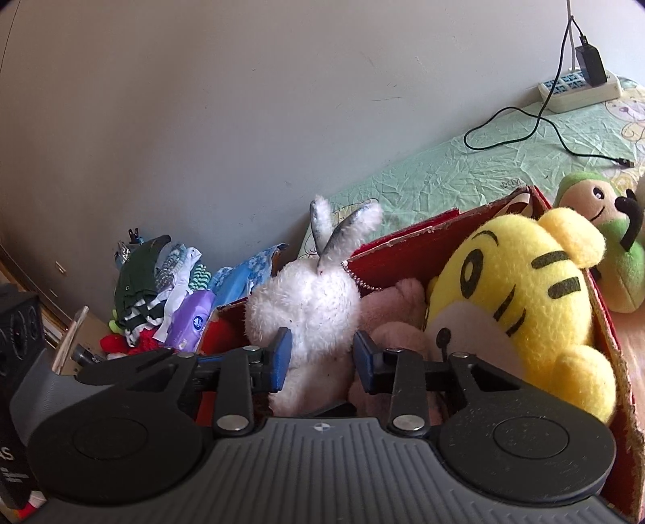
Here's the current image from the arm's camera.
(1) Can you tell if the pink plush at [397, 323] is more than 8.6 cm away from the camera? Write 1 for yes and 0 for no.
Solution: 1
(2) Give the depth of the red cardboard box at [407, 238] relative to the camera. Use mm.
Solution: 186
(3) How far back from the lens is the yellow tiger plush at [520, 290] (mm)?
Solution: 92
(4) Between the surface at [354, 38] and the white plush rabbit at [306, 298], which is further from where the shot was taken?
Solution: surface at [354, 38]
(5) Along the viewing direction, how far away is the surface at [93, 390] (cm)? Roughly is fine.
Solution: 11
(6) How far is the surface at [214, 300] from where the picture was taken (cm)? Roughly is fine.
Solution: 61
